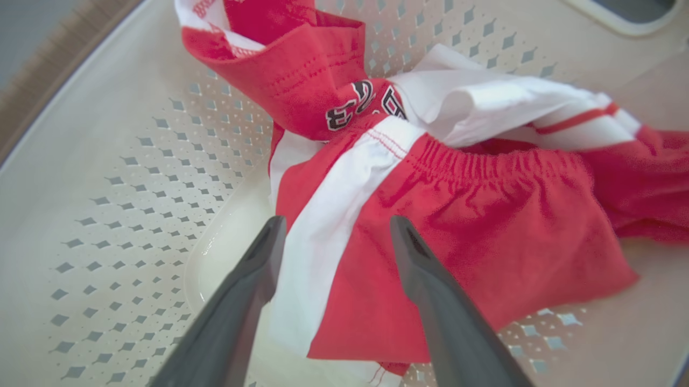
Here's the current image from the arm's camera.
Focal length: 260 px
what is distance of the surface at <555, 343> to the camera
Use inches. 4.6 in.
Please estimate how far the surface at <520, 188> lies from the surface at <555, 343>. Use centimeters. About 7.7 cm apart.
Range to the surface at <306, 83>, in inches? The camera is 4.4 in from the surface at <306, 83>.
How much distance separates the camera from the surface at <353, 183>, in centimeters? 12.4 cm from the camera.
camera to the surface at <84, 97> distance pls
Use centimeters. Maybe 10.4 cm.
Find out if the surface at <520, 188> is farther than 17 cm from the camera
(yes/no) no
